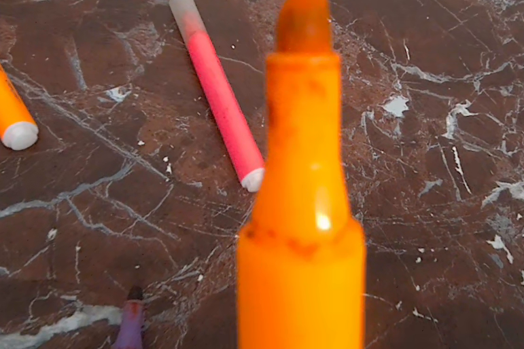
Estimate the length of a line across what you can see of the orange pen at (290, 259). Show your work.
True span ≈ 1.4 cm
Opposite edges: (237, 259), (364, 259)
Span in the image = 364 - 237 = 127 px
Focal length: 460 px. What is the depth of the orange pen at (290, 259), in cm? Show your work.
Depth = focal length · true span / span in the image = 460 · 1.4 / 127 = 5.1 cm
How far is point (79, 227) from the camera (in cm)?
20.9
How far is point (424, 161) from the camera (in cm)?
28.6
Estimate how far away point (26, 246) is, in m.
0.200
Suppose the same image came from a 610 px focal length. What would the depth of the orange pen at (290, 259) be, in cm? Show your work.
Depth = focal length · true span / span in the image = 610 · 1.4 / 127 = 6.7 cm
